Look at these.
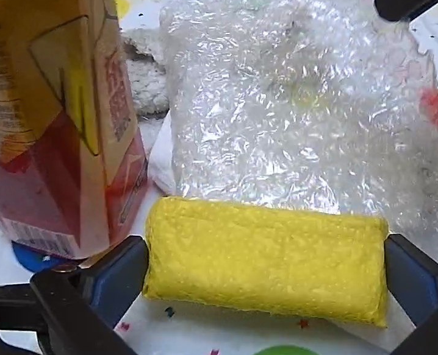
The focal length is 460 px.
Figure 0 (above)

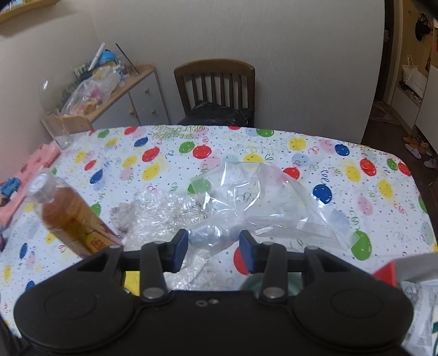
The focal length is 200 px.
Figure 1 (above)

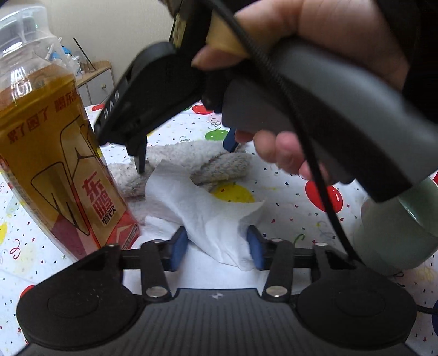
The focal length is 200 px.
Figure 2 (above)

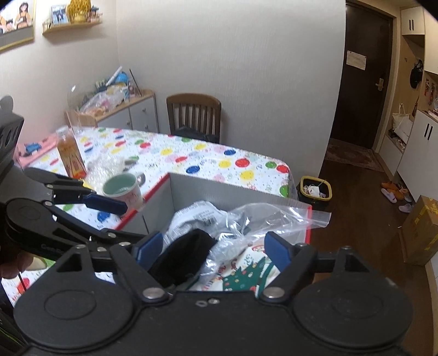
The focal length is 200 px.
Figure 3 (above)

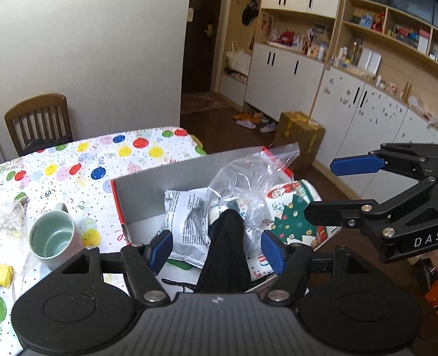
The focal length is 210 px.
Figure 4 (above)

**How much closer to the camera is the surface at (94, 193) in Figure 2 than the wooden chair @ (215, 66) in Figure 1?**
32.0 in

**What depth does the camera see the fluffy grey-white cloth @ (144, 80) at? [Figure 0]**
9.3 in

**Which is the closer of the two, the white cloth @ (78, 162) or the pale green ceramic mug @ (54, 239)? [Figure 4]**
the pale green ceramic mug

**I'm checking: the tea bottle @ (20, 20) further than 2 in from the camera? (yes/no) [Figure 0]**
yes

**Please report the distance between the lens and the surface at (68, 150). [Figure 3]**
18.7 in

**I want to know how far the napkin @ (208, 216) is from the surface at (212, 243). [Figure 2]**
0.8 in

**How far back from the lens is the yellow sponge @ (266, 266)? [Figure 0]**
5.7 in

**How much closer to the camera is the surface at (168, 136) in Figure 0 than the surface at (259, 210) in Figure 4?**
2.4 in

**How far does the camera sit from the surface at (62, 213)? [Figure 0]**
6.4 in

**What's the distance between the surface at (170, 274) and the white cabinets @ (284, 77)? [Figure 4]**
84.6 in

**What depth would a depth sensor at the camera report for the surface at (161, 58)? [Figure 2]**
3.9 in

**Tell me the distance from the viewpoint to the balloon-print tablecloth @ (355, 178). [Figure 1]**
13.3 in

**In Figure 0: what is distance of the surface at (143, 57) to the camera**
9.7 in

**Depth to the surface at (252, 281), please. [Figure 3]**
8.3 in

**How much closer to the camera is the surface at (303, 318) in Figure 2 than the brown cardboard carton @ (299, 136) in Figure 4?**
63.5 in

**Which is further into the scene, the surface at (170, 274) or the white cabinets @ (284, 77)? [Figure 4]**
the white cabinets @ (284, 77)

